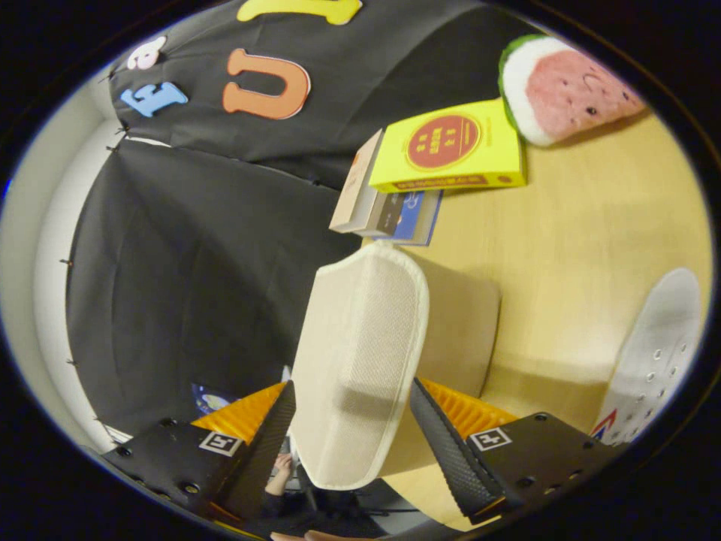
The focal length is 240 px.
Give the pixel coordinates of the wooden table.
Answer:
(583, 225)

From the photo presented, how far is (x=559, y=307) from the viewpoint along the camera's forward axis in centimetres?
17.0

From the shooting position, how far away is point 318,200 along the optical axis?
94.7cm

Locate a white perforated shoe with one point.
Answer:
(658, 361)

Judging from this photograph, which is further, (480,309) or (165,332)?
(165,332)

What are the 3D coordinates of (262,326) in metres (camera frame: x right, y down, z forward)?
(-0.416, 0.271, 0.945)

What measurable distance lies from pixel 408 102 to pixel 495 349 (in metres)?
0.598

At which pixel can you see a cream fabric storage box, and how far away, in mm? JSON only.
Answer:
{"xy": [463, 330], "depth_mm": 194}

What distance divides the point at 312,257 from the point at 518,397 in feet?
2.957

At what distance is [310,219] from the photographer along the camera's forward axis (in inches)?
37.43

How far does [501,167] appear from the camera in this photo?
23.0 centimetres

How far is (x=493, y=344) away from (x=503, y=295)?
6.4cm

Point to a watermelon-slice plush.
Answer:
(560, 86)

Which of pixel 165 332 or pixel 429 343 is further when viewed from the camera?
pixel 165 332

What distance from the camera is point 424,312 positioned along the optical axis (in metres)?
0.145

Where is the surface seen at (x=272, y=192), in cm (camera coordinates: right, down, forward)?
(-35.7, -36.5, 89.5)

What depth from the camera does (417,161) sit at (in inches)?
13.08

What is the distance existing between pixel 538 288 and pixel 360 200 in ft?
1.189

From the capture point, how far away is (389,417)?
5.02 inches

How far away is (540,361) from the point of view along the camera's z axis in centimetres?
16.8

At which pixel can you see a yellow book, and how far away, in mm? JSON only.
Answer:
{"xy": [447, 146], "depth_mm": 293}

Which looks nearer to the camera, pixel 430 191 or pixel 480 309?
pixel 480 309
